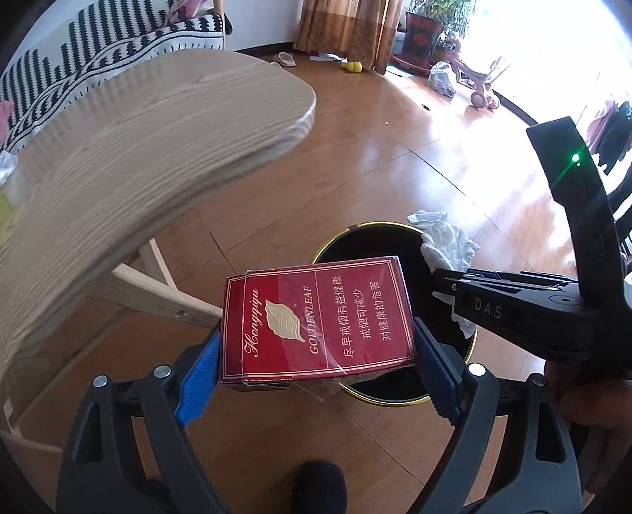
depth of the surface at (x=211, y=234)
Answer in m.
0.603 m

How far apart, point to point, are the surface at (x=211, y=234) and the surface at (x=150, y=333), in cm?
30.2 cm

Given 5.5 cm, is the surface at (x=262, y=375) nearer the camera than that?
No

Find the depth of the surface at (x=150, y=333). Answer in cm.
45.8 cm

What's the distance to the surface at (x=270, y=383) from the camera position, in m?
0.088 m

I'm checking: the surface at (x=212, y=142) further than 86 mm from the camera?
Yes

